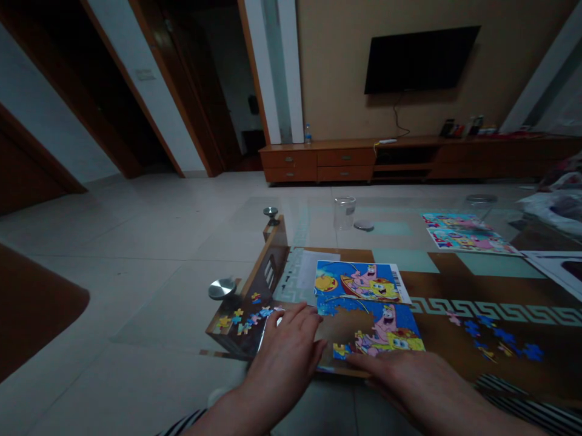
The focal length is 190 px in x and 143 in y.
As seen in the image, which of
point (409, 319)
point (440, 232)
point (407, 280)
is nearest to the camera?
point (409, 319)

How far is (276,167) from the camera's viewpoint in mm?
1647

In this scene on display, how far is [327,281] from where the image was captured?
1.201ft

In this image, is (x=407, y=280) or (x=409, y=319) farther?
(x=407, y=280)

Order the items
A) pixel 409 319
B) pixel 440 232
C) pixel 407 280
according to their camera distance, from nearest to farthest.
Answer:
1. pixel 409 319
2. pixel 440 232
3. pixel 407 280

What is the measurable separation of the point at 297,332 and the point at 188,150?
7.857 ft

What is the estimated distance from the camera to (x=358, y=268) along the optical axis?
38.9 centimetres

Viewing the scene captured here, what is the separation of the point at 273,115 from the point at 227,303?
1932 millimetres

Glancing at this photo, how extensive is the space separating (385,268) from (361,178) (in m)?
1.409

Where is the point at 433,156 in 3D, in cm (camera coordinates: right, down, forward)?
(112.5, -65.1, 143.1)

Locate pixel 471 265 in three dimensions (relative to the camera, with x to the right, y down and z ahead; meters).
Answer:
(0.371, 0.128, 0.373)

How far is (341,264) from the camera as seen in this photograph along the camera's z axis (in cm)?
40.0

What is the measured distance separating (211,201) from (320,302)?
5.361 ft

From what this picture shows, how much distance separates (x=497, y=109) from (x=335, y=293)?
7.548 ft

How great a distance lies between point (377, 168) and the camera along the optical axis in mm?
1521

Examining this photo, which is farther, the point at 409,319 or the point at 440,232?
the point at 440,232

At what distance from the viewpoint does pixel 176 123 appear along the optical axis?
6.152 ft

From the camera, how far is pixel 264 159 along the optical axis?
5.320 feet

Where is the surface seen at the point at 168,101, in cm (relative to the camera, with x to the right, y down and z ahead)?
(-107.6, -137.1, 169.4)

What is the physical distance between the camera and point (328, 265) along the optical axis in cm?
40.5

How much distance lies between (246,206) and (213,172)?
3.979 feet

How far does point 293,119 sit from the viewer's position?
1.668 m
